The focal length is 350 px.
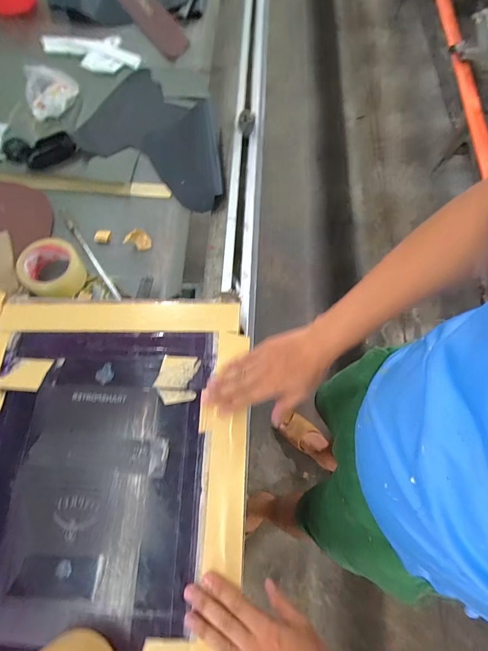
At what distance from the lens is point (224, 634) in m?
0.382

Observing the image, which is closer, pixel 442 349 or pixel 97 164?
pixel 442 349

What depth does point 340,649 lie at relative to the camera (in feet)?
3.359

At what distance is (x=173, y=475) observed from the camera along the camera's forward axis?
462 mm

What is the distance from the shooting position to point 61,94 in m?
0.751

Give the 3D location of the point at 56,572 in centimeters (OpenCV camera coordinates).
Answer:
(-23.1, 30.4, 42.8)

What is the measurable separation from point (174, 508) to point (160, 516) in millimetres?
19

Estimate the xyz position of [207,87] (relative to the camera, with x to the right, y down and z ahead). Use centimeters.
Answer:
(-8.4, -54.6, 79.9)

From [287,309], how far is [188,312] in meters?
1.056

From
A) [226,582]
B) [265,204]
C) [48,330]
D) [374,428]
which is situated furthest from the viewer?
[265,204]

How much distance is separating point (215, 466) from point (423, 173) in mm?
1760

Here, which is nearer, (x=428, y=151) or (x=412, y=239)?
(x=412, y=239)

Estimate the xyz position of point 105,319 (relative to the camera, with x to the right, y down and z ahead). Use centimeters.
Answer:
(-22.0, -1.0, 55.1)

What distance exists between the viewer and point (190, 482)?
460mm

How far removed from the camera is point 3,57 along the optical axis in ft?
2.894

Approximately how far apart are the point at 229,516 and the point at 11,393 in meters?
0.363

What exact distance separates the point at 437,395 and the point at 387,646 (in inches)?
48.53

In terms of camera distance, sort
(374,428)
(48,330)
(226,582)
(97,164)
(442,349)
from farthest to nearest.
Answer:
(97,164)
(48,330)
(226,582)
(374,428)
(442,349)

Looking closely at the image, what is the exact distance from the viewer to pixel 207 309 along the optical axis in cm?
54.4

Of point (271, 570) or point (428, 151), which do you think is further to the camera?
point (428, 151)

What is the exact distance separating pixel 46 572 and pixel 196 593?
0.623ft

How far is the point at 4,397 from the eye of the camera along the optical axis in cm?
51.4

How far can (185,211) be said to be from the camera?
2.310 feet
